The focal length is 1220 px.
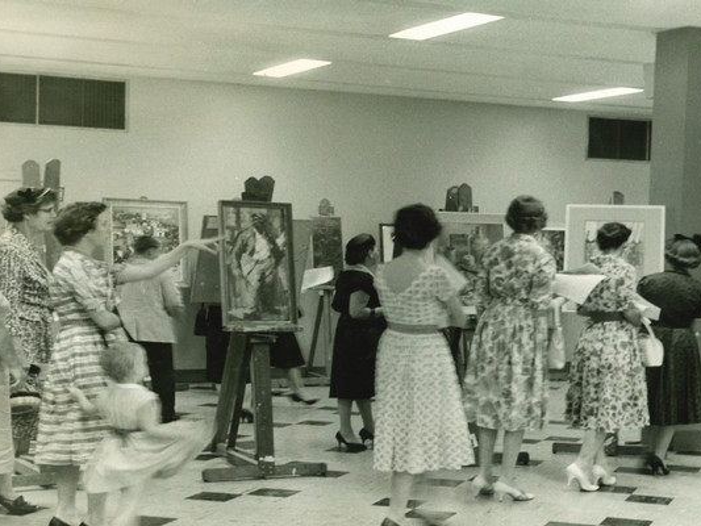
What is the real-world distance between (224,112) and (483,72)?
2875 millimetres

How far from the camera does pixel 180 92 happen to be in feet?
41.6

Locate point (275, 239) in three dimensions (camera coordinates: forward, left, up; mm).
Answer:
(7756, 478, 147)

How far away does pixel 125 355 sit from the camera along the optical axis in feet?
17.0

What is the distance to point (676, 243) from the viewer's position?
26.5 ft

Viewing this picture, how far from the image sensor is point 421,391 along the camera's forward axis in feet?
19.3

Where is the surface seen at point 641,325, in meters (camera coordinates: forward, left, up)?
(7.44, -1.77, -0.38)

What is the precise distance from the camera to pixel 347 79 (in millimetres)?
12492

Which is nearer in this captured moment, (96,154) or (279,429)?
(279,429)

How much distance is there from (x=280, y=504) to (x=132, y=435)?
5.90 feet

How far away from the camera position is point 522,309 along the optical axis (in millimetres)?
6806

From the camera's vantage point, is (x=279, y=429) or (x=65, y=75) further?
(x=65, y=75)

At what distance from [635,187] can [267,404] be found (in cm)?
922

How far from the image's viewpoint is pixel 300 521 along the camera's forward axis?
626 cm

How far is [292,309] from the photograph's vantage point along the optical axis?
7776 mm

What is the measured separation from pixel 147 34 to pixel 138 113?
276 centimetres

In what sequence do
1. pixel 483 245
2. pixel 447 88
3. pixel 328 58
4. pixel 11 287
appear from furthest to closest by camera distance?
pixel 447 88 → pixel 328 58 → pixel 483 245 → pixel 11 287

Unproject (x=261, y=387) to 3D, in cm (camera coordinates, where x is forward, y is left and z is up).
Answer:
(754, 55, -77)

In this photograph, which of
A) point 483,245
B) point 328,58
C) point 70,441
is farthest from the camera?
point 328,58

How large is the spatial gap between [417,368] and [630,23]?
4141 millimetres

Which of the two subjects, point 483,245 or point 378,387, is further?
point 483,245

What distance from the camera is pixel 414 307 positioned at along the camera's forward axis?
19.0 feet

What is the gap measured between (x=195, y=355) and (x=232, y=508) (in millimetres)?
6424
